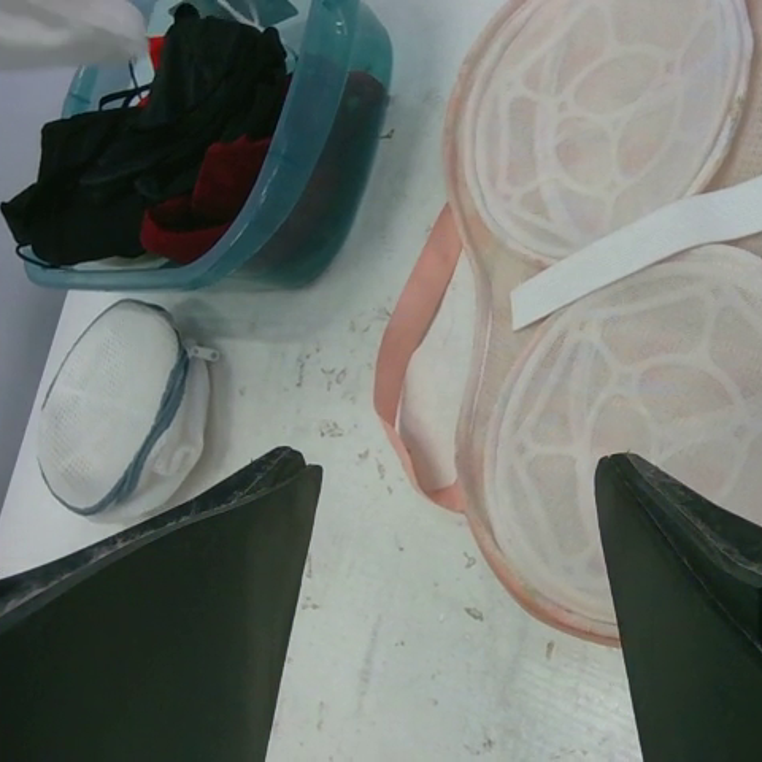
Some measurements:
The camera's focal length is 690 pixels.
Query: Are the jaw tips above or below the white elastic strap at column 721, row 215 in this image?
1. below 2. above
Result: 1
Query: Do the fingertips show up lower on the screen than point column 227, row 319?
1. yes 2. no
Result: 1
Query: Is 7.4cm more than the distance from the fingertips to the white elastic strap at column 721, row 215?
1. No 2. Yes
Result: 1
